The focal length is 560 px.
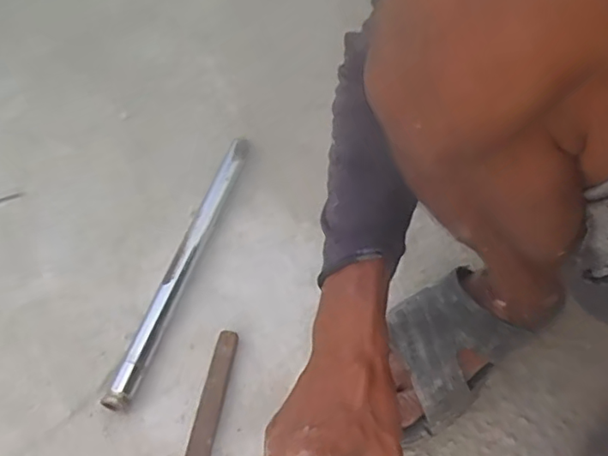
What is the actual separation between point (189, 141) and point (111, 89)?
0.514ft

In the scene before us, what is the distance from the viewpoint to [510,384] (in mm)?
569

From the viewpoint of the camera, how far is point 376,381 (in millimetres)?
337

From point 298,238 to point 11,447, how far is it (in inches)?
14.02

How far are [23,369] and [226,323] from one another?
0.208 m

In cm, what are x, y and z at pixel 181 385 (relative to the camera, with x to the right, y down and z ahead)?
(-12.1, 15.4, 54.5)

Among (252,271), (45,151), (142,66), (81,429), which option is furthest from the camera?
(142,66)

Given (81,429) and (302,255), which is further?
(302,255)

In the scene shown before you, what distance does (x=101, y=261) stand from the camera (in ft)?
2.078

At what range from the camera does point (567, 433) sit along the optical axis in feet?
1.744

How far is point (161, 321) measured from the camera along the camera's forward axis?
1.870ft

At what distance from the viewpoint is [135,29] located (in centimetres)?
88.0

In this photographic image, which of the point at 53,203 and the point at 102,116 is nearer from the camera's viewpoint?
the point at 53,203

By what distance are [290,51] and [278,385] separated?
55.0 centimetres

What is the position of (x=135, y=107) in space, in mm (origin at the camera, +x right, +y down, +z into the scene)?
(-236, -169, 777)

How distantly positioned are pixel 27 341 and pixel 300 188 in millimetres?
351

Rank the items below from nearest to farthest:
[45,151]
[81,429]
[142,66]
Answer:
[81,429] → [45,151] → [142,66]

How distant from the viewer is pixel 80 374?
1.812 feet

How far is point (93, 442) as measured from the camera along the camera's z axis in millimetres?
509

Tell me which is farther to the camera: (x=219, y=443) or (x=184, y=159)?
(x=184, y=159)

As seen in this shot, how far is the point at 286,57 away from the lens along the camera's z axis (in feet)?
2.864

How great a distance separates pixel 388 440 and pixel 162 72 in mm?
660

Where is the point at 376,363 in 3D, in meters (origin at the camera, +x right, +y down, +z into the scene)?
(0.044, 0.082, 0.344)
